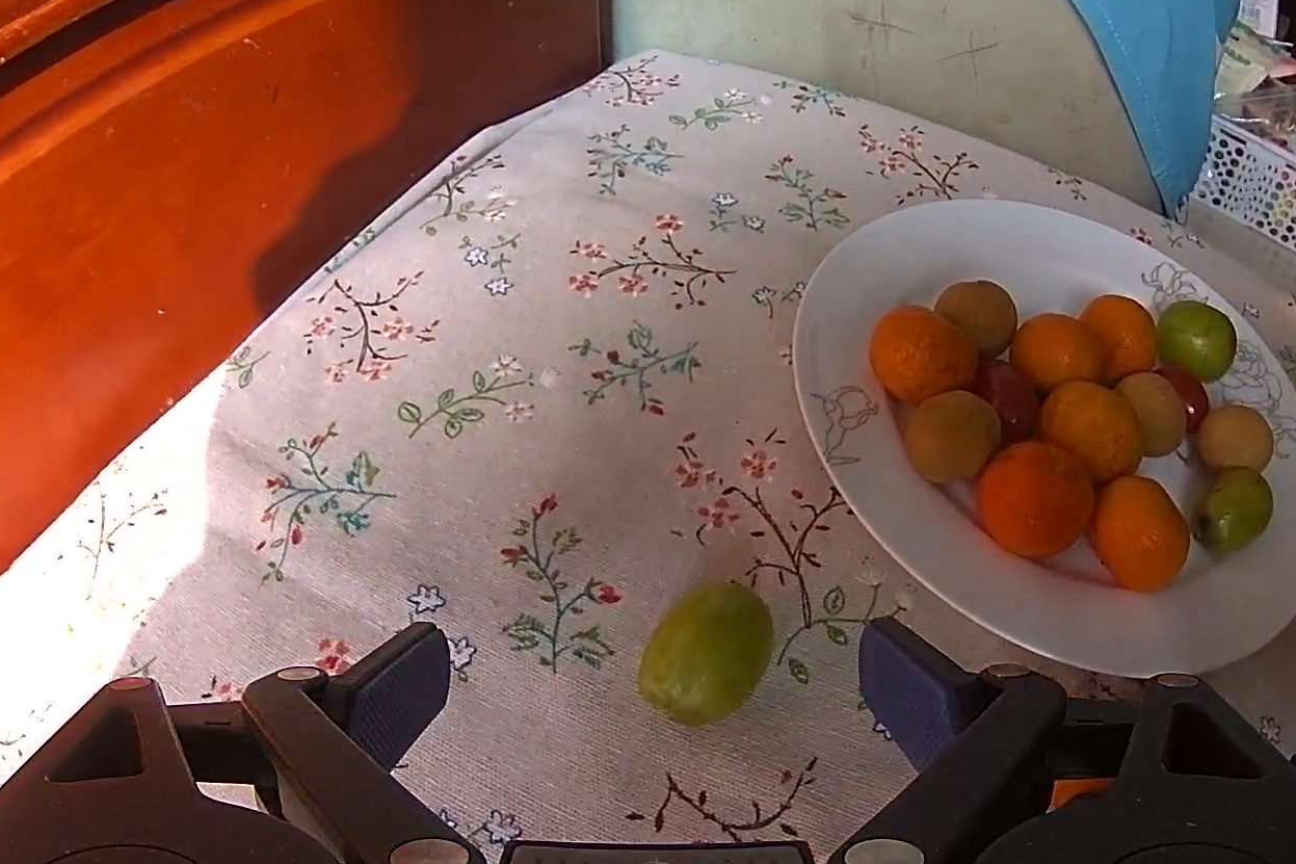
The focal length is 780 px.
If this photo were rotated a quarter turn anticlockwise, which part would the white plate located at (1215, 616) end up in, top or bottom? top
If the camera panned left, would the white basket located at (1267, 188)'s distance from the centre of the view grow? yes
